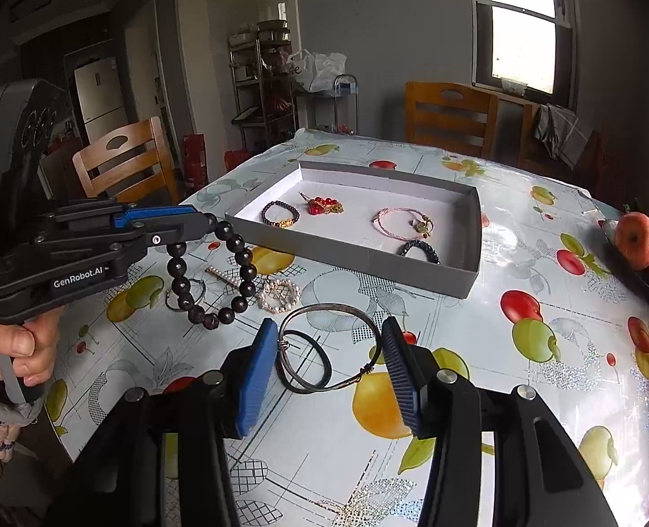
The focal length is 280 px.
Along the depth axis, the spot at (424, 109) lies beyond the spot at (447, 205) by 68.3 cm.
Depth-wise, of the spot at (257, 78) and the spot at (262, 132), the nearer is the spot at (257, 78).
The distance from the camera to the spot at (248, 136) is 250.8 cm.
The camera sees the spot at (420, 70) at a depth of 100.7 cm.
